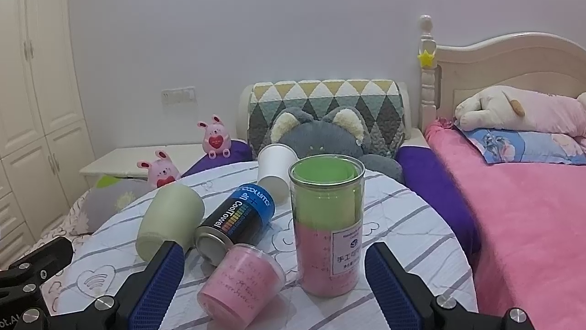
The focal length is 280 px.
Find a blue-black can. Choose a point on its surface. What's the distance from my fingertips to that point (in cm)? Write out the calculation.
Where the fingertips would meet: pixel (276, 250), depth: about 12.9 cm
Blue-black can: pixel (241, 219), depth: about 32.8 cm
Ahead = object depth - fingertip depth = 32.8 - 12.9 = 19.9 cm
Right of the fingertips: about -4.0 cm
Down from the fingertips: about 1.9 cm
Distance = sqrt(ahead^2 + right^2 + down^2) = sqrt(19.9^2 + (-4.0)^2 + 1.9^2) = 20.4 cm
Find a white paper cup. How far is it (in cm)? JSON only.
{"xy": [276, 157], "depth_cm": 47.5}
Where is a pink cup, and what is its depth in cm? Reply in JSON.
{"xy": [249, 277], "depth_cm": 24.0}
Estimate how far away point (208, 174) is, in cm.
58.0
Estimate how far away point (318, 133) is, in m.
1.011
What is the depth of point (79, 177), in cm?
176.2
